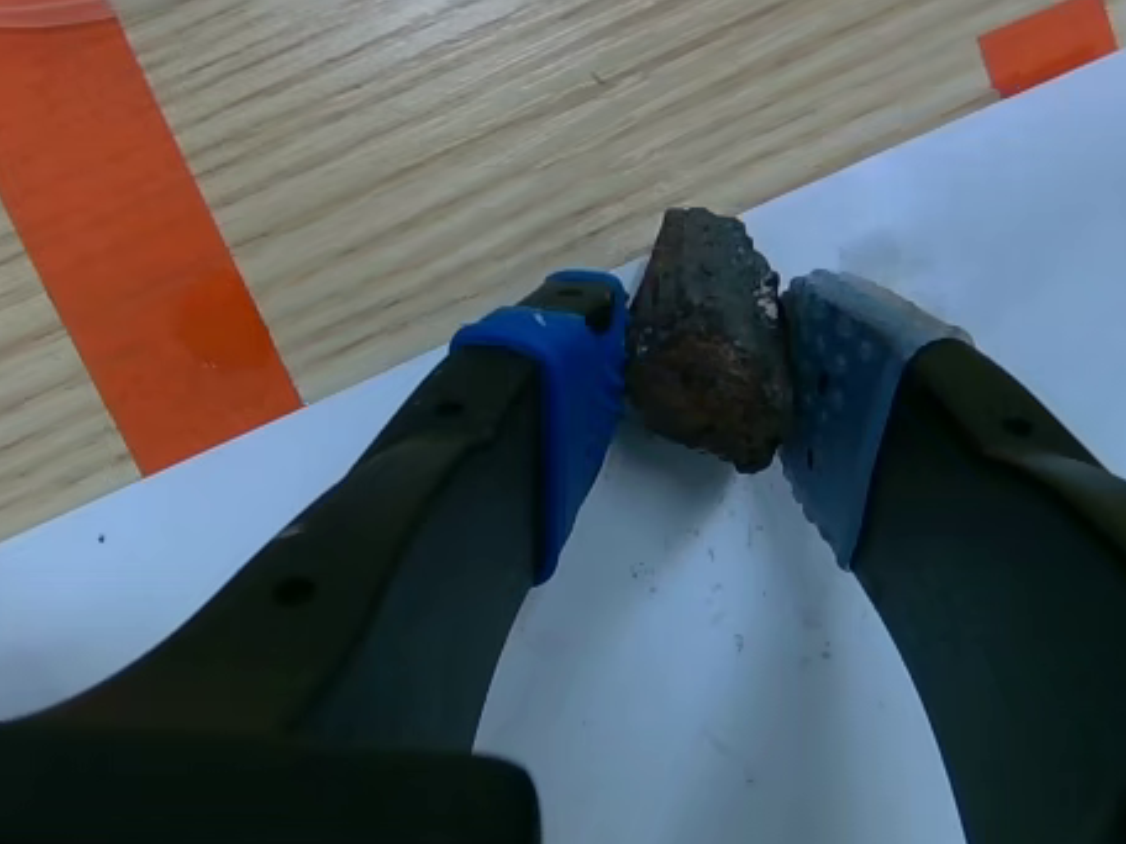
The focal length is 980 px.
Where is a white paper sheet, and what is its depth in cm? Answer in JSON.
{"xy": [702, 694], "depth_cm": 12.4}
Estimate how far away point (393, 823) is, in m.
0.052
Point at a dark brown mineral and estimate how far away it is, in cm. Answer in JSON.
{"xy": [709, 346], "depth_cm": 11.7}
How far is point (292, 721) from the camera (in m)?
0.063
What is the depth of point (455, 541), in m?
0.092
